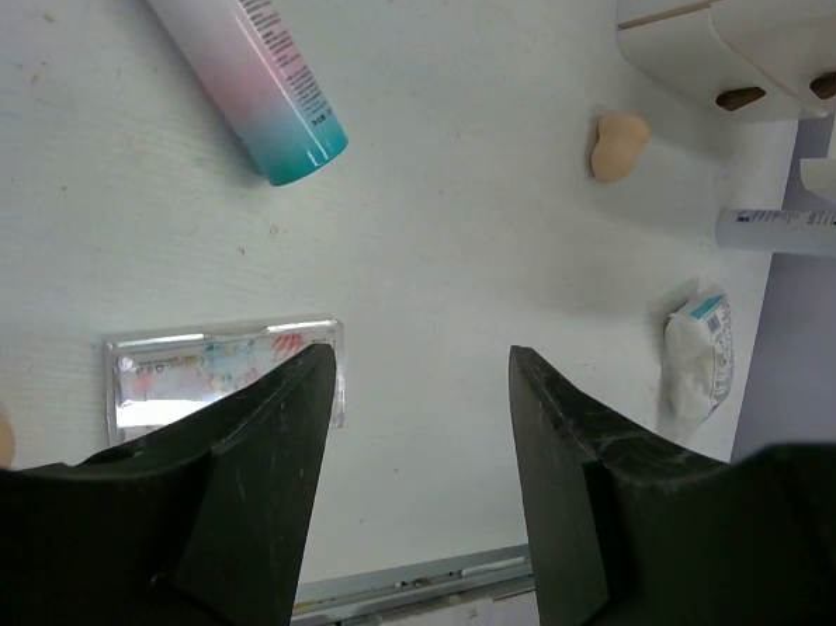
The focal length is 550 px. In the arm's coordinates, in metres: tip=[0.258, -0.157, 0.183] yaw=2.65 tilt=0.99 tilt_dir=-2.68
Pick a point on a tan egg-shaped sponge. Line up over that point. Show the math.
Tan egg-shaped sponge: at (625, 134)
Going straight down, the gripper lands at: (209, 293)
Error right in the picture ≈ 0.300 m
Error up in the picture ≈ 0.102 m
Picture right, in the arm's axes = (cos(yaw), sin(yaw)) = (cos(2.65), sin(2.65)) = (-0.882, 0.472)
Picture up, in the arm's axes = (-sin(yaw), cos(yaw)) = (-0.472, -0.882)
Move = error right × picture right + error up × picture up = 0.300 × (-0.882, 0.472) + 0.102 × (-0.472, -0.882) = (-0.313, 0.052) m
Goal = tip + move = (0.258, -0.157) + (-0.313, 0.052) = (-0.055, -0.105) m
Distance to move = √((-0.313)² + 0.052²) = 0.317 m
Lined up before moving (within 0.02 m)? 0.317 ≥ 0.02, so no
